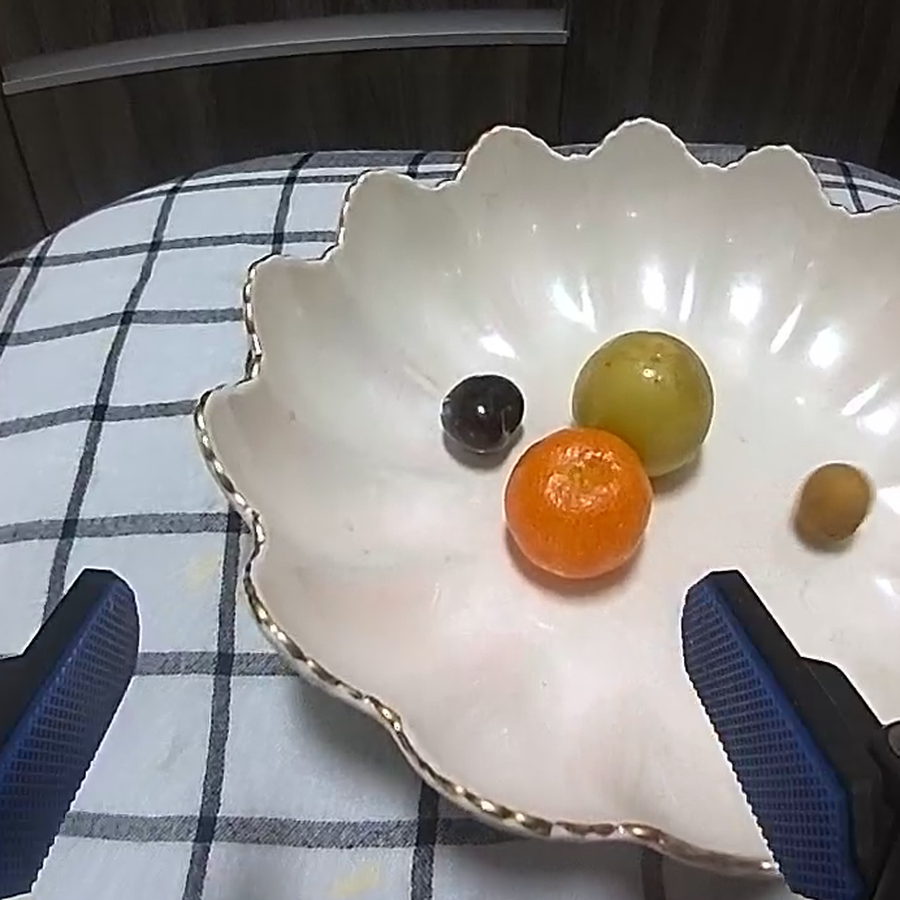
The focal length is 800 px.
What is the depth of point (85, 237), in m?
0.376
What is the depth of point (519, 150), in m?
0.309
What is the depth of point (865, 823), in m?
0.060
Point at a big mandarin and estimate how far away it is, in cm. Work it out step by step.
Pixel: (582, 488)
Opposite edges: (578, 427), (578, 579)
Apparent size = 579 - 427 = 152 px
Actual size ≈ 4.4 cm
Depth = focal length × actual size / apparent size = 800 × 4.4 / 152 = 23.2 cm
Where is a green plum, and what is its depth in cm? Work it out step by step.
Pixel: (647, 388)
Opposite edges: (591, 355), (705, 435)
Apparent size = √((705 - 591)² + (435 - 355)²) = 139 px
Actual size ≈ 4.5 cm
Depth = focal length × actual size / apparent size = 800 × 4.5 / 139 = 25.9 cm
